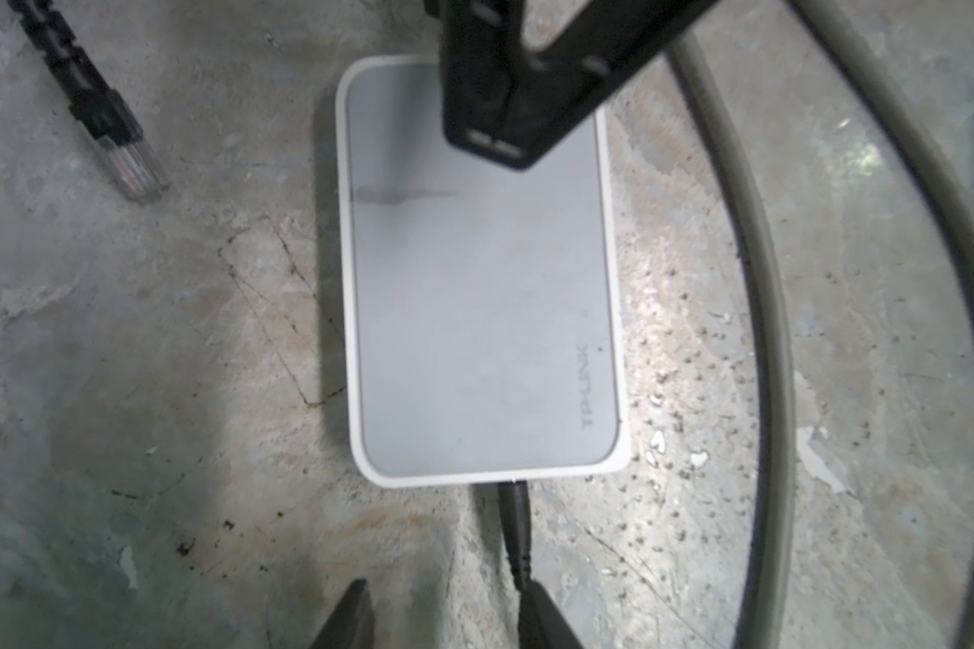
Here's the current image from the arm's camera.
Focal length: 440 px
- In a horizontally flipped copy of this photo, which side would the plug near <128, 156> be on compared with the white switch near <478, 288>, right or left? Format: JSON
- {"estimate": "right"}
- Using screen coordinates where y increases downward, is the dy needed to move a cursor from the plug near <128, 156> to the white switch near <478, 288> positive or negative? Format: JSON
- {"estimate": "positive"}
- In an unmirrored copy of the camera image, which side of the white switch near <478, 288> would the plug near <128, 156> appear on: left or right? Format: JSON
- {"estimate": "left"}
